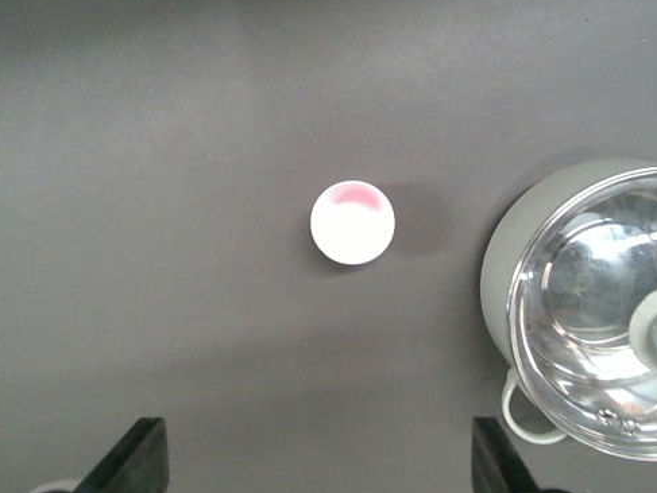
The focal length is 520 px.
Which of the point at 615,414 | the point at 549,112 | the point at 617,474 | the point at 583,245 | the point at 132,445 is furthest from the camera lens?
the point at 617,474

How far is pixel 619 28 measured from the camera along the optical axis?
500mm

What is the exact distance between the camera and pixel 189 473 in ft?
2.06

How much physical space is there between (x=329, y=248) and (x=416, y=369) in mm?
172

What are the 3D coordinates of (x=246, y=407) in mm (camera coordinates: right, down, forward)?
(-96, 188, 607)

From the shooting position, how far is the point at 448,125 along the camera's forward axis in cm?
53.2

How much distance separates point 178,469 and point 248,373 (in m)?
0.15

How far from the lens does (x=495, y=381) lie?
22.54 inches

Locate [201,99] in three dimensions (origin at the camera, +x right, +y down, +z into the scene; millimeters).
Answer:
(-133, -155, 552)

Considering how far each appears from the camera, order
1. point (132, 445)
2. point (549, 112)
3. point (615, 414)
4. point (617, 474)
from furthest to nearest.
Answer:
point (617, 474), point (549, 112), point (615, 414), point (132, 445)

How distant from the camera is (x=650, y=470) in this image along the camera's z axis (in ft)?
1.88

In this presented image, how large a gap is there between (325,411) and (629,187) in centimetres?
39.0

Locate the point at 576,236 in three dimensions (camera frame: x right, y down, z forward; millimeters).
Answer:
(233, -9, 482)

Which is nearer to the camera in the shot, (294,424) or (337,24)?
(337,24)

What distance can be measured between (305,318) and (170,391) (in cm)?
18.5

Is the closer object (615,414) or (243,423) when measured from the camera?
(615,414)

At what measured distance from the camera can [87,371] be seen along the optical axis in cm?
61.9

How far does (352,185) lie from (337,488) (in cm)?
36.1

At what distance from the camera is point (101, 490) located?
0.12 m

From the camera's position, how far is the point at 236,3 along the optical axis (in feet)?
1.75

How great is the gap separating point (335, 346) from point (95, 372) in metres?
0.29

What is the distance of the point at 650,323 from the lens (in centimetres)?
37.6
